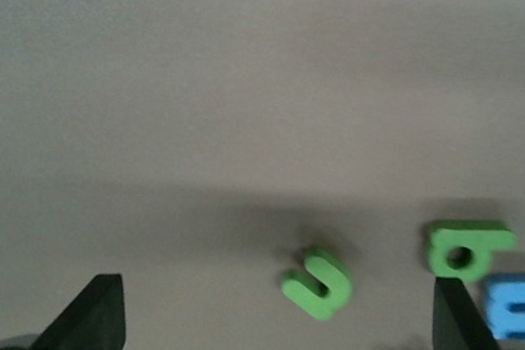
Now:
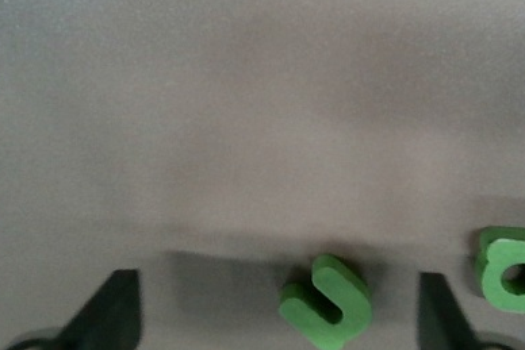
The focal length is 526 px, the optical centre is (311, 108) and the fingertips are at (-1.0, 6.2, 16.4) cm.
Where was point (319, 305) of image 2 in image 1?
[311, 284]
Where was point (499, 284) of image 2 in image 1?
[444, 262]
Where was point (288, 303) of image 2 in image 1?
[287, 283]
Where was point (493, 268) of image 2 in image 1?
[438, 251]
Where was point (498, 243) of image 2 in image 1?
[441, 233]
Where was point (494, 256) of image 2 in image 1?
[439, 242]
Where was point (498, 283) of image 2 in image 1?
[443, 261]
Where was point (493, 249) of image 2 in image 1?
[438, 237]
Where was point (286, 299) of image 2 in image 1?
[285, 280]
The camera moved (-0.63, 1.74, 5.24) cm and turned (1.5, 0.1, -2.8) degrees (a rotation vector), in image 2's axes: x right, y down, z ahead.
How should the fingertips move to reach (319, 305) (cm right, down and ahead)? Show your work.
In image 1: (311, 284)
Lens distortion: small
Corrected for the turn = (311, 284) rotated by (-1.5, -0.1, 2.8) degrees = (301, 299)
Parallax in x = 301 - 319 = -18 px
Pixels from centre = 301 - 311 = -10 px
Depth = (focal length × move right - pixels from centre × move ahead) / parallax = (526 × (-0.63) - (-10) × 5.24) / (-18) = (-331.38 - (-52.4)) / (-18) = -278.98 / (-18) = 15.5 cm
Right of the camera = (x - centre x) × depth / focal length = (319 - 311) × 15.5 / 526 = 0.2 cm
Down from the camera = (y - centre y) × depth / focal length = (305 - 108) × 15.5 / 526 = 5.8 cm
Offset = (right, down, depth) - fingertips = (0.2, 5.8, 15.5) - (-1.0, 6.2, 16.4) = (1.2, -0.4, -0.9) cm
Between the fingers? yes
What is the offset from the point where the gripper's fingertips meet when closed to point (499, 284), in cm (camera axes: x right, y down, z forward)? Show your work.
In image 1: (444, 262)
Lens distortion: small
Corrected for the turn = (444, 262) rotated by (-1.5, -0.1, 2.8) degrees = (436, 283)
Parallax in x = 436 - 499 = -63 px
Pixels from centre = 436 - 311 = 125 px
Depth = (focal length × move right - pixels from centre × move ahead) / parallax = (526 × (-0.63) - 125 × 5.24) / (-63) = (-331.38 - 655) / (-63) = -986.38 / (-63) = 15.7 cm
Right of the camera = (x - centre x) × depth / focal length = (499 - 311) × 15.7 / 526 = 5.6 cm
Down from the camera = (y - centre y) × depth / focal length = (284 - 108) × 15.7 / 526 = 5.3 cm
Offset = (right, down, depth) - fingertips = (5.6, 5.3, 15.7) - (-1.0, 6.2, 16.4) = (6.6, -0.9, -0.7) cm
Between the fingers? no
